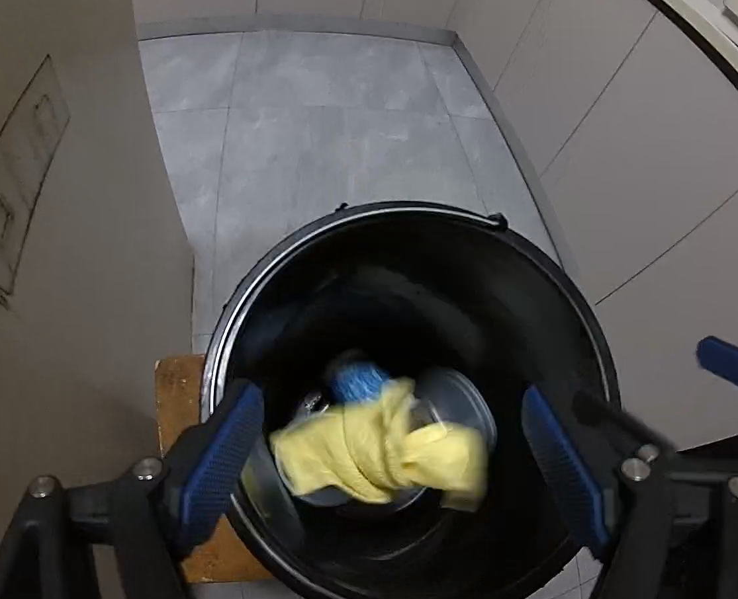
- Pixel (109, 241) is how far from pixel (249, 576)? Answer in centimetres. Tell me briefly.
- The distance from pixel (249, 576) to pixel (109, 241) is 39.8 cm.
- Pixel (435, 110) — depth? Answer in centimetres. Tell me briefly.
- Along the camera's viewing axis, pixel (435, 110) is 133.6 cm out.
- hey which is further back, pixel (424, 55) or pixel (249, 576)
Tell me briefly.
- As for pixel (424, 55) and pixel (249, 576), the farther away is pixel (424, 55).
